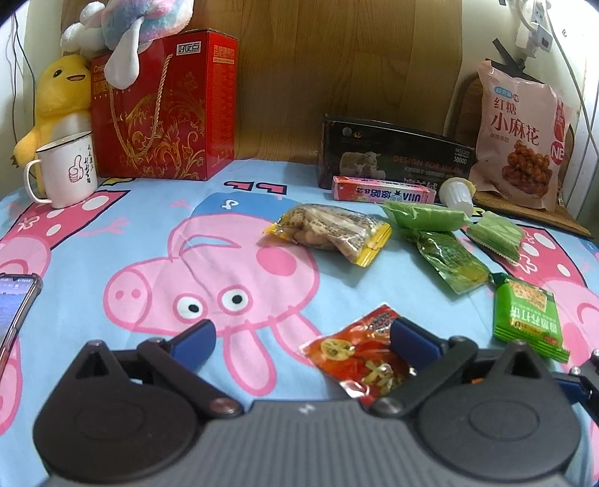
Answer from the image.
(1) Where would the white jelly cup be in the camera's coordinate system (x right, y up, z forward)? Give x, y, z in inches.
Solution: 7.2, 3.1, 11.6
